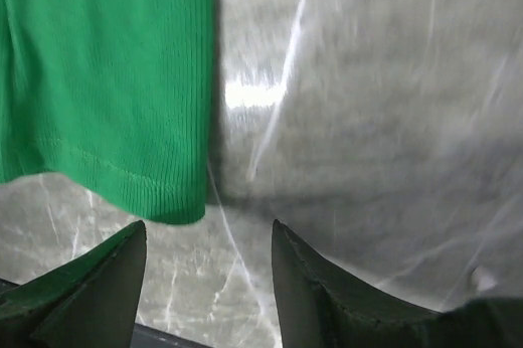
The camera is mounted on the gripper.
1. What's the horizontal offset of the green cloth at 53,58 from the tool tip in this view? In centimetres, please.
6.2 centimetres to the left
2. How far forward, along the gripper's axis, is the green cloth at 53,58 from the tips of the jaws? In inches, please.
approximately 2.2 inches
